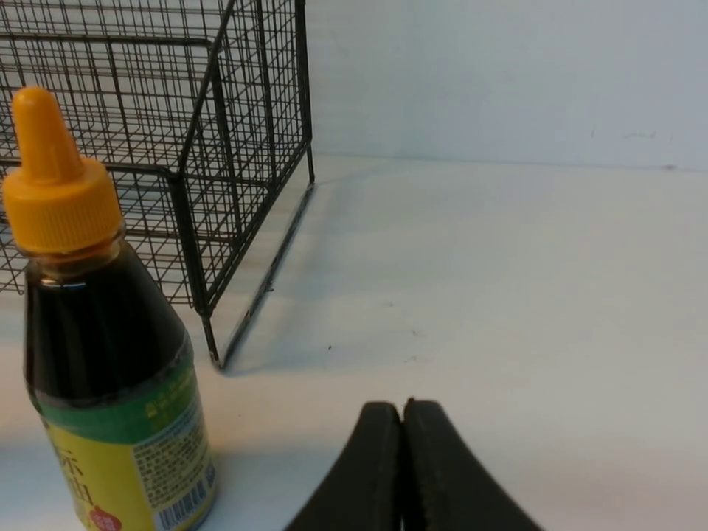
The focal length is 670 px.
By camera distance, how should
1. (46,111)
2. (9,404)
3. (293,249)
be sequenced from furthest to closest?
(293,249)
(9,404)
(46,111)

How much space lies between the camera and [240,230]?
40.2cm

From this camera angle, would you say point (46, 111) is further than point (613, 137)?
No

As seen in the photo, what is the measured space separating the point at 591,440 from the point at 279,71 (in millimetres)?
336

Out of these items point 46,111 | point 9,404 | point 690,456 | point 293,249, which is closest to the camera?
point 46,111

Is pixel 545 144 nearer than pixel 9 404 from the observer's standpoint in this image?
No

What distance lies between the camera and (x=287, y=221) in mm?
502

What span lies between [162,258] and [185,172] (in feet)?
0.548

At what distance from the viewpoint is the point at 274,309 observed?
1.346 feet

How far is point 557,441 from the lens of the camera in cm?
31.0

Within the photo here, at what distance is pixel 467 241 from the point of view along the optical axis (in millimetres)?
464

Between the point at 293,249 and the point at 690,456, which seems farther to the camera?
the point at 293,249

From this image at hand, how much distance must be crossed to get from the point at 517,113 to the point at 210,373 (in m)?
0.332

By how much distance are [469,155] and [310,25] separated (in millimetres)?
168

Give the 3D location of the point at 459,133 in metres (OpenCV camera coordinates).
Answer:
(0.089, -0.112, 0.564)

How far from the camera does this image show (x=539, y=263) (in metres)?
0.437

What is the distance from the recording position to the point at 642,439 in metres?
0.307

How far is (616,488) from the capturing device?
0.937 feet

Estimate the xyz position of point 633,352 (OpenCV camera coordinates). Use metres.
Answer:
(0.152, 0.047, 0.359)

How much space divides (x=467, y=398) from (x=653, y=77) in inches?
12.55

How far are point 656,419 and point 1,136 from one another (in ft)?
1.981

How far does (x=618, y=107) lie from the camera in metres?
0.523

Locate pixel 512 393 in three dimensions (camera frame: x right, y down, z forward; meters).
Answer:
(0.081, 0.065, 0.338)
